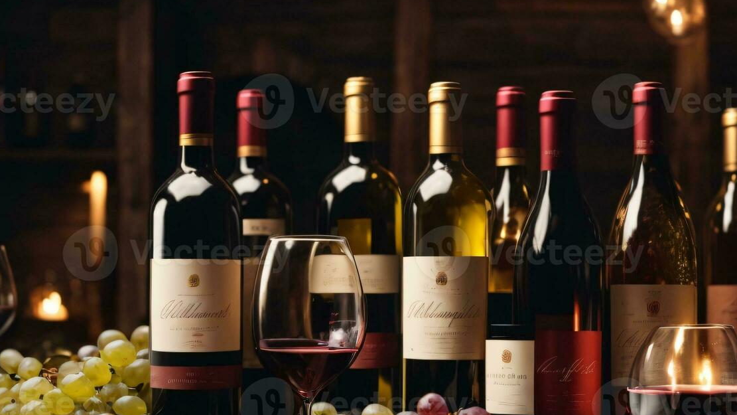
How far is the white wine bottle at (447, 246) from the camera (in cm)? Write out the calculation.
Edge pixels: (459, 83), (449, 407)
Real size ~ 34.6 cm
Size in the image = sqrt((459 - 449)**2 + (407 - 83)**2) = 324 px
Focal length ~ 960 px
Depth = focal length * real size / size in the image = 960 * 34.6 / 324 = 102.5 cm
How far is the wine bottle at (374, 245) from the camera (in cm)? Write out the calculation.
Edge pixels: (358, 77), (356, 413)
Real size ~ 38.8 cm
Size in the image = sqrt((358 - 356)**2 + (413 - 77)**2) = 336 px
Depth = focal length * real size / size in the image = 960 * 38.8 / 336 = 110.9 cm
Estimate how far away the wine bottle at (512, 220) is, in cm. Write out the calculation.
Edge pixels: (515, 86), (506, 323)
Real size ~ 30.0 cm
Size in the image = sqrt((515 - 506)**2 + (323 - 86)**2) = 237 px
Depth = focal length * real size / size in the image = 960 * 30.0 / 237 = 121.5 cm
